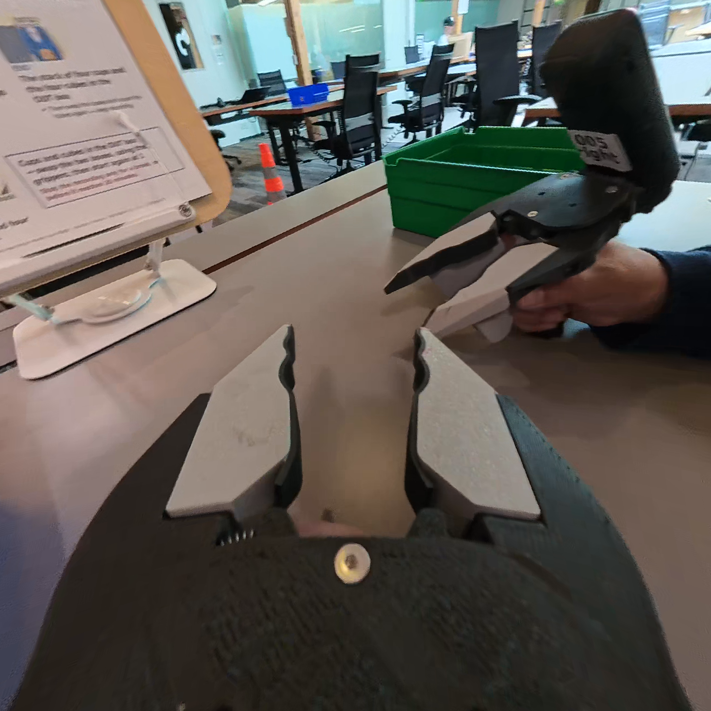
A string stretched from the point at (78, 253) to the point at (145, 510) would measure 30.3 cm.
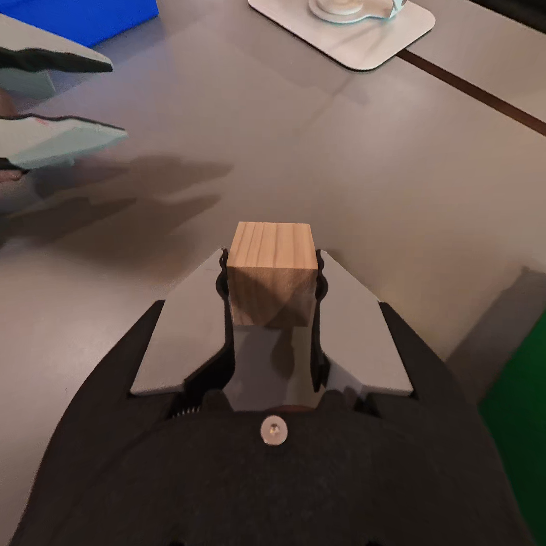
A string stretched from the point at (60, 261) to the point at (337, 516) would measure 25.5 cm.
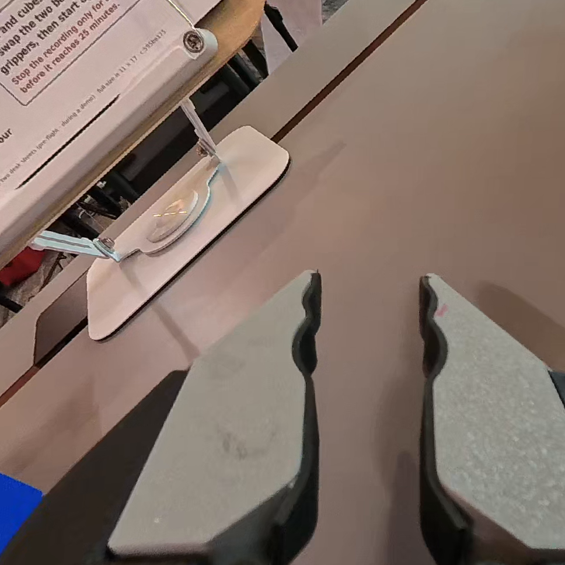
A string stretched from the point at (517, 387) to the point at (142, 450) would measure 6.7 cm.
